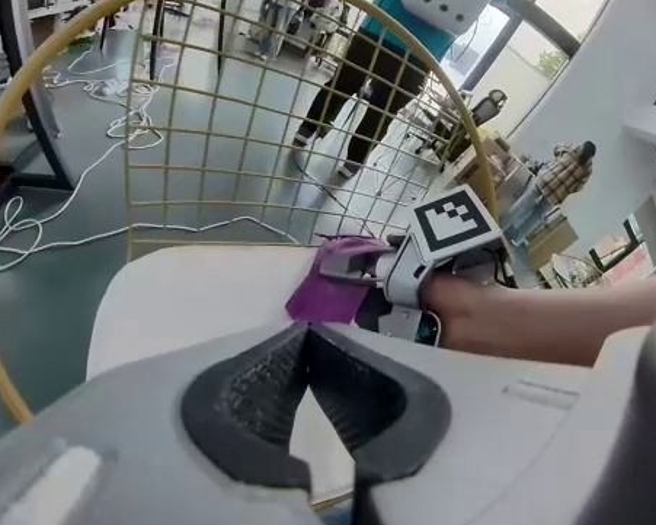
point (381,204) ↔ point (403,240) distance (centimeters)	120.2
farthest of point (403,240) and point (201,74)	point (201,74)
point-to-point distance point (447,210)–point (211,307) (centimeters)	23.8
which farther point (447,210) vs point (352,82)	point (352,82)
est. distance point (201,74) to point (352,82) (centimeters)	124.6
